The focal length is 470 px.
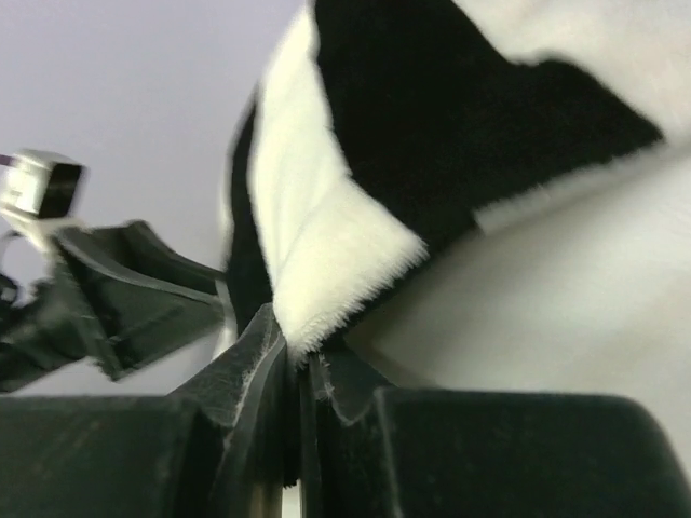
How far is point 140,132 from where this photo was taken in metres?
0.64

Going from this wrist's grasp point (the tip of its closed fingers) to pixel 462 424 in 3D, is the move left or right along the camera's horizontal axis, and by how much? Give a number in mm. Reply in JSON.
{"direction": "right", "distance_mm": 25}

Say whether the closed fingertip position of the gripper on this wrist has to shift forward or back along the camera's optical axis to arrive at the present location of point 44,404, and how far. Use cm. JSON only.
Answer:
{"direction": "back", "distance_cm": 11.7}

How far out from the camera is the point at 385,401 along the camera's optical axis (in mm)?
38

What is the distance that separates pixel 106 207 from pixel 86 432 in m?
0.69

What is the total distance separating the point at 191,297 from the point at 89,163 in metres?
0.45

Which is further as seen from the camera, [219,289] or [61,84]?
[61,84]

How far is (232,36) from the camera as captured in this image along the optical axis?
0.68 m

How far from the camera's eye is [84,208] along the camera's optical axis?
621 millimetres

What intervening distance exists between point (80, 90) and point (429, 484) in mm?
709

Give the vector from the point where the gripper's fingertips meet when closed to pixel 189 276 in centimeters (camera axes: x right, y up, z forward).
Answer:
(-10.2, 0.4, 19.8)

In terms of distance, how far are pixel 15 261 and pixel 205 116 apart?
1.092 feet

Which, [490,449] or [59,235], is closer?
[490,449]

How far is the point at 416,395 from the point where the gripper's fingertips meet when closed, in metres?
0.12

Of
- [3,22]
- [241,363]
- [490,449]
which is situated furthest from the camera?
[3,22]

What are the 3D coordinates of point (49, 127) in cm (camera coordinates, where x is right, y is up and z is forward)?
(-39.2, 17.4, 58.2)

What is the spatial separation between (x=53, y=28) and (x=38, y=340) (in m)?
0.47

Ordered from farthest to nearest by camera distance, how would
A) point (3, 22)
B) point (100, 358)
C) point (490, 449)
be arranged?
point (3, 22) → point (100, 358) → point (490, 449)

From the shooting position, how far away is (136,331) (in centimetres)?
28.3

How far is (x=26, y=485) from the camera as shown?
0.092 feet

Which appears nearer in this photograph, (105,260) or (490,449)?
(490,449)

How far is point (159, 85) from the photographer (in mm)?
639

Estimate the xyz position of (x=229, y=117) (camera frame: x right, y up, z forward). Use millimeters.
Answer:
(-177, 215, 697)

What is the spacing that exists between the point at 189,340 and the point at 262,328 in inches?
7.47

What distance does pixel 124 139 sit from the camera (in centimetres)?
63.1

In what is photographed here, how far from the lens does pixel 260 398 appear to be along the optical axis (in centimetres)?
7.6

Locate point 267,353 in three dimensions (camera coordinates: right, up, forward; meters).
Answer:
(-0.017, -0.020, 0.100)
